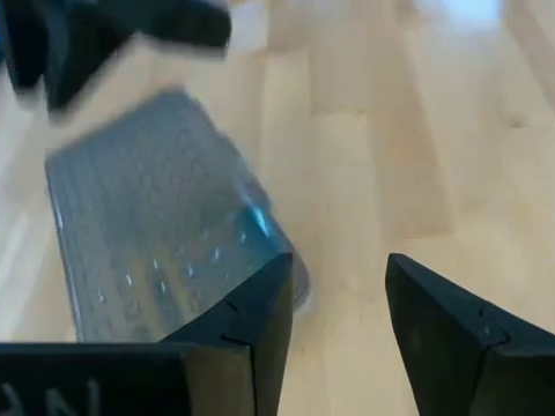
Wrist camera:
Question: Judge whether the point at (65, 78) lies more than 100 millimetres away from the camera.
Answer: Yes

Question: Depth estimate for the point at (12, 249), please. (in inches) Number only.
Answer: 14.2

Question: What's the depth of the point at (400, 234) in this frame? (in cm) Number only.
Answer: 25.8

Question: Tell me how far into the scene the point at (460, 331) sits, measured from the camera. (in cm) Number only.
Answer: 6.1

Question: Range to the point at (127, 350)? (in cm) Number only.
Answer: 3.7

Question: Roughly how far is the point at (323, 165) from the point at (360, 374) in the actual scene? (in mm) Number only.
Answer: 164

